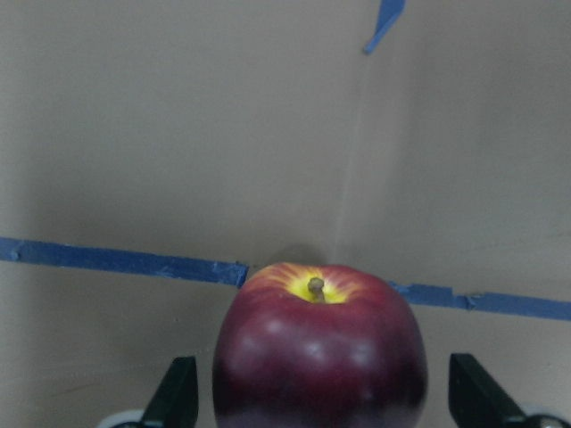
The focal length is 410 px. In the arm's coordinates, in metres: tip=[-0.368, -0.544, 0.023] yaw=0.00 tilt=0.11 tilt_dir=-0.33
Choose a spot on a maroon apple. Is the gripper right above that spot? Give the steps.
Maroon apple: pixel (319, 347)
Spot straight below the gripper: (309, 331)
Gap right in the picture ~ -0.006 m, after correcting for the viewing angle (in raw pixels, the point is right of the landing spot)
Gap up in the picture ~ 0.025 m, after correcting for the viewing angle (in raw pixels, the point is below the landing spot)
Picture right, in the arm's axes = (cos(yaw), sin(yaw)) = (cos(0.00), sin(0.00)) = (1.000, 0.000)
Picture up, in the arm's axes = (-sin(yaw), cos(yaw)) = (0.000, 1.000)
Move = gap right * picture right + gap up * picture up = -0.006 * (1.000, 0.000) + 0.025 * (0.000, 1.000) = (-0.006, 0.025) m
New position = tip + move = (-0.368, -0.544) + (-0.006, 0.025) = (-0.374, -0.519) m
Length of the move = sqrt((-0.006)**2 + 0.025**2) = 0.026 m
Lined up (within 0.02 m)? 0.026 >= 0.02, so no
